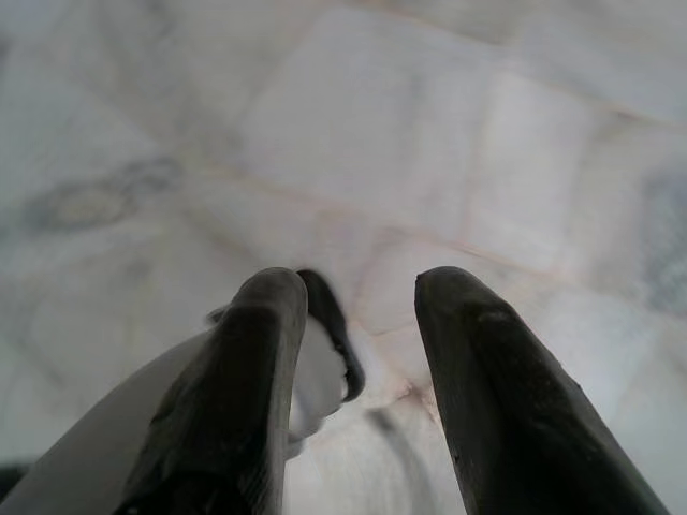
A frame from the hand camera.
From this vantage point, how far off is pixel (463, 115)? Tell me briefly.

Measured from the camera, pixel (463, 115) is 60.7 centimetres away.

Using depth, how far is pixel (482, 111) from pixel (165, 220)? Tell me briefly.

Straight-line distance, pixel (482, 111) to pixel (165, 220): 48.3 centimetres.

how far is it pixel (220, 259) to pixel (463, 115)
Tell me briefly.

Straight-line distance, pixel (220, 259) to pixel (463, 115): 40.3 centimetres.

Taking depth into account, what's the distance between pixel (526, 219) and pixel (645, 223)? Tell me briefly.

The estimated distance from pixel (645, 223) to pixel (526, 219) is 16.3 centimetres.

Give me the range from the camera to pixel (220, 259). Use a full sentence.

As far as I can tell, pixel (220, 259) is 63.0 centimetres from the camera.

